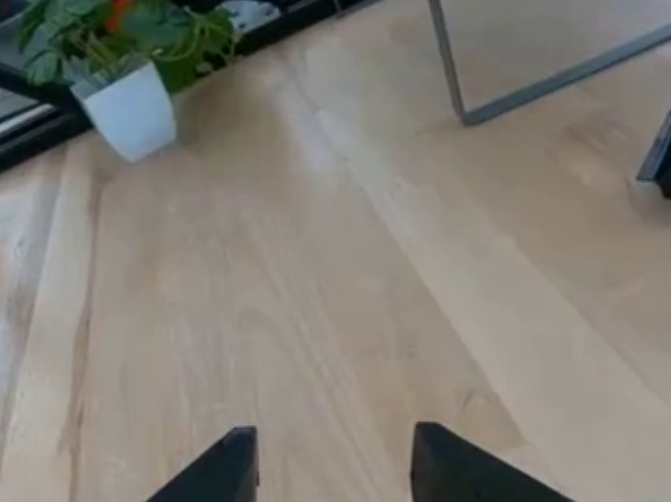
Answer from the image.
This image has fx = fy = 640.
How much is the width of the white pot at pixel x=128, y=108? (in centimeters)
6.4cm.
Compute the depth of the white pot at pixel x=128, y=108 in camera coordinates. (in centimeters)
52.7cm.
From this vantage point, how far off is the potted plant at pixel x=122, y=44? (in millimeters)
510mm.
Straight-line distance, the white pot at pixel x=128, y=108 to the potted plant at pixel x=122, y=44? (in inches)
1.9in.
